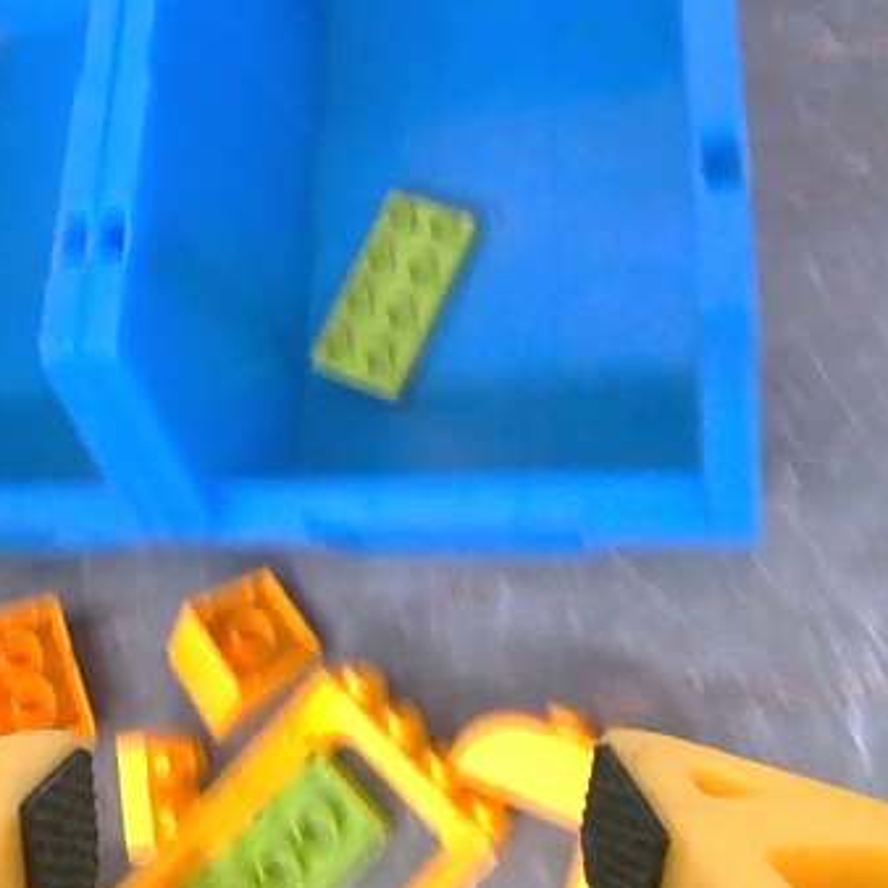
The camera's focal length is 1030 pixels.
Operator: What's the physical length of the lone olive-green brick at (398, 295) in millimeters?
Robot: 67 mm
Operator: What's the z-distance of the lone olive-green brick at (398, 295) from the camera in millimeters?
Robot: 330 mm
